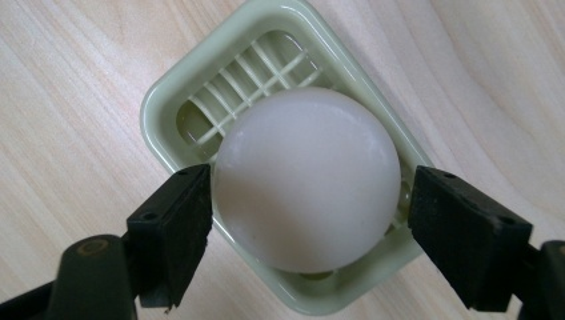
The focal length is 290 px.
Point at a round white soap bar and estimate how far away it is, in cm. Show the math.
Position in the image: (307, 183)
Endpoints: (213, 180), (399, 180)
Size in the image = 399 - 213 = 186 px
True size ≈ 6.0 cm
Depth = focal length · true size / size in the image = 290 · 6.0 / 186 = 9.4 cm
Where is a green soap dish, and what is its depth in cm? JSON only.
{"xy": [273, 50], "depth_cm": 12.9}
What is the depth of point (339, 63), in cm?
10.6
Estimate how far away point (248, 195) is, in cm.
9.7
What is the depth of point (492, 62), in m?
0.135
